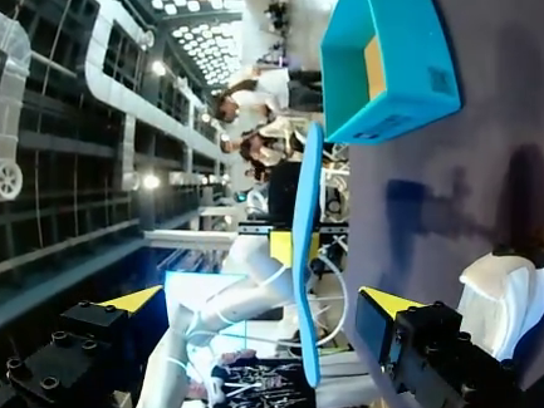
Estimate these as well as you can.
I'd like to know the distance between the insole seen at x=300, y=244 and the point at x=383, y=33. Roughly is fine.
Somewhere around 33 cm.

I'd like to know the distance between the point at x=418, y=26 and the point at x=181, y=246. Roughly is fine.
Somewhere around 667 cm.

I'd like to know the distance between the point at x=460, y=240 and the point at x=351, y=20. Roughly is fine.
Somewhere around 54 cm.

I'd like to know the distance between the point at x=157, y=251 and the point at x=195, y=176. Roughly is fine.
Somewhere around 238 cm.

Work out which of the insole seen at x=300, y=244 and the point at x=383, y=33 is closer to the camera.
The insole seen at x=300, y=244.

